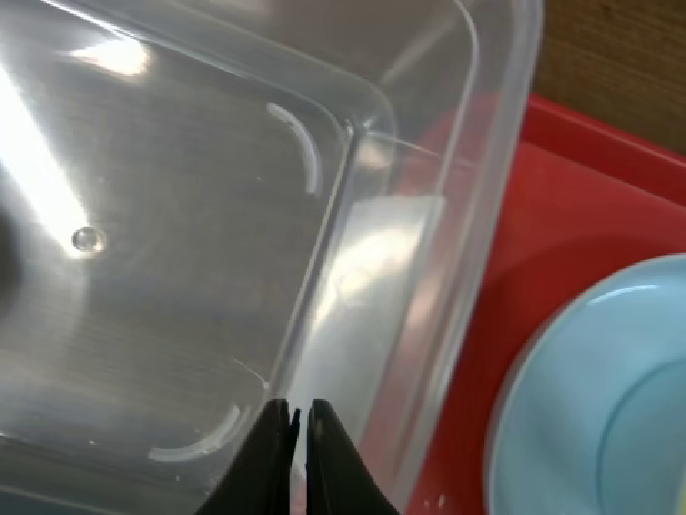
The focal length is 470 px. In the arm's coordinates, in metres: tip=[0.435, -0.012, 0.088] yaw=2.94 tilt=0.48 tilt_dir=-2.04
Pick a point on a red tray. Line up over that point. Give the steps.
Red tray: at (613, 205)
Where the gripper would land: (268, 342)
Error right in the image ~ 0.156 m
Error up in the image ~ 0.059 m
Image right, in the arm's axes = (cos(yaw), sin(yaw)) = (cos(2.94), sin(2.94)) = (-0.980, 0.200)
Image up, in the arm's axes = (-sin(yaw), cos(yaw)) = (-0.200, -0.980)
Move = error right * image right + error up * image up = 0.156 * (-0.980, 0.200) + 0.059 * (-0.200, -0.980) = (-0.165, -0.027) m
Goal = tip + move = (0.435, -0.012) + (-0.165, -0.027) = (0.270, -0.039) m
Length of the move = sqrt((-0.165)**2 + (-0.027)**2) = 0.167 m
Lined up before the move (within 0.02 m)? 0.167 >= 0.02, so no
